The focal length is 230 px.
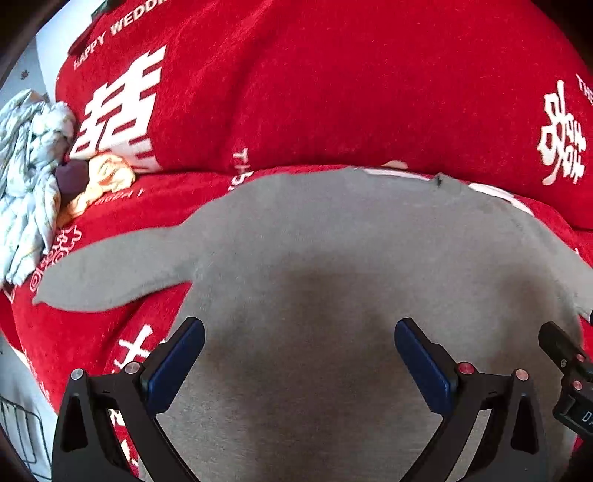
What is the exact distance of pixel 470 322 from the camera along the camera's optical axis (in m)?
0.129

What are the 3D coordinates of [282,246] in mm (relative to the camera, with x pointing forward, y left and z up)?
(199, 14, 6)

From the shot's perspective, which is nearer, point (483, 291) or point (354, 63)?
point (483, 291)

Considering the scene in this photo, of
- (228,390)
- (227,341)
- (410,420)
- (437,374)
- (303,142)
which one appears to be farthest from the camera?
(303,142)

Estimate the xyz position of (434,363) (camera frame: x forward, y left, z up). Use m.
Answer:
(0.067, -0.051, -0.041)

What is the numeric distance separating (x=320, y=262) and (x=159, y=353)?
137 millimetres

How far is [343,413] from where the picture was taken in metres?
0.105

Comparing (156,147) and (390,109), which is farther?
(156,147)

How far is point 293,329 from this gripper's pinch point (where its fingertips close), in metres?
0.020

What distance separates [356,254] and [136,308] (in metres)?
0.233

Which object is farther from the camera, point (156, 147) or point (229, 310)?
point (156, 147)

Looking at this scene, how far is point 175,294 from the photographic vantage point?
7.71 inches

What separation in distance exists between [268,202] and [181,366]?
0.681ft

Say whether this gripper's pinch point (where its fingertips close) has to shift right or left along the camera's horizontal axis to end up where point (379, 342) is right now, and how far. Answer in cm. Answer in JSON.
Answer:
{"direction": "right", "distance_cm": 5.2}

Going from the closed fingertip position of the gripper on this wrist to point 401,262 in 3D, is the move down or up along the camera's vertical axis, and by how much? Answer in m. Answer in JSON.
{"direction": "up", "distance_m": 0.027}

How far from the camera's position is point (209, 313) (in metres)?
0.156

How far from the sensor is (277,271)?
0.584 feet

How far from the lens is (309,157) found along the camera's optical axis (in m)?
0.325

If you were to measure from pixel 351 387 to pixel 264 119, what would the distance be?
33.5cm

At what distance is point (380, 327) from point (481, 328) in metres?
0.084

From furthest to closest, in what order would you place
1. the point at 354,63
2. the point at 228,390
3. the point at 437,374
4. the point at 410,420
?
the point at 354,63 > the point at 228,390 > the point at 410,420 > the point at 437,374

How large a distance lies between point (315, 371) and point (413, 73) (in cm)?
33.0

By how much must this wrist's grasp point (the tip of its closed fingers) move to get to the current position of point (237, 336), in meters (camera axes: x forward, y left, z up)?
(0.011, 0.040, -0.021)

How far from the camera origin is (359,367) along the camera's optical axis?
123 mm

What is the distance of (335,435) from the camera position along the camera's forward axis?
9.7 centimetres

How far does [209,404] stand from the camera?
11.2cm

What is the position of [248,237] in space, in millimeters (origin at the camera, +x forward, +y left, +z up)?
(212, 47, 15)
